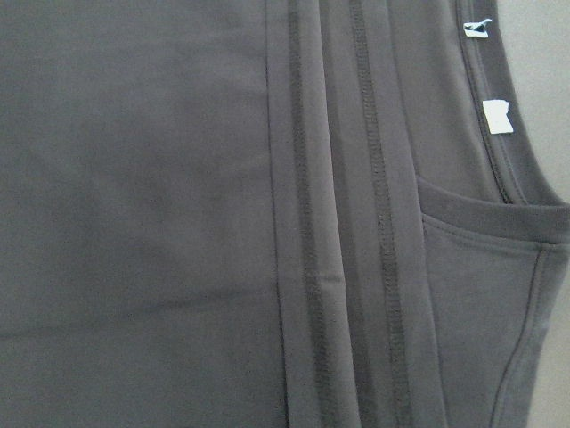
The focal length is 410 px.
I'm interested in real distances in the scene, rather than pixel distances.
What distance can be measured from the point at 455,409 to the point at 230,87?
197 mm

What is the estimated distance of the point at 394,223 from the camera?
205mm

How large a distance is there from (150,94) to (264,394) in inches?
6.71

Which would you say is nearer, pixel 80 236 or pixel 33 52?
pixel 80 236

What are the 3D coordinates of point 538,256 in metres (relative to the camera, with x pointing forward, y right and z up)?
(0.197, 0.121, -0.021)

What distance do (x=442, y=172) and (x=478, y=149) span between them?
0.076 ft

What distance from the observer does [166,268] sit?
0.678 feet

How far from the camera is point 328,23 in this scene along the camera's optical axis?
23.9cm

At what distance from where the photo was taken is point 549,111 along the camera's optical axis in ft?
0.713

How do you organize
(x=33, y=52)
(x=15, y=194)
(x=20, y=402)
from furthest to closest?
(x=33, y=52) > (x=15, y=194) > (x=20, y=402)

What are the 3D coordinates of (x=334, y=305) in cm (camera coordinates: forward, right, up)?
(19.7, 2.3, -4.4)

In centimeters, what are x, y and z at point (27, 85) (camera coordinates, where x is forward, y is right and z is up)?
(24.3, -15.3, 7.5)

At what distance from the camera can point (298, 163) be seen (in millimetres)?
217

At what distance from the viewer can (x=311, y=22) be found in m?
0.240

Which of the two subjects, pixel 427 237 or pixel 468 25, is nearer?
pixel 427 237

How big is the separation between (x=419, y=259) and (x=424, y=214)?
0.075 ft

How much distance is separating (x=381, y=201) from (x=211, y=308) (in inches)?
3.93

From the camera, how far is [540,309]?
0.191 metres

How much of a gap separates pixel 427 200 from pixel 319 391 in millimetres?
106

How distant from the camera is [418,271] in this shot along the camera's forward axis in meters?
0.199

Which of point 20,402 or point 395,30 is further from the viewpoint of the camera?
point 395,30

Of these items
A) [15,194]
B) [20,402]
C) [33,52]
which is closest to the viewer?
[20,402]

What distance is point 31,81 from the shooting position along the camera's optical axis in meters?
0.243
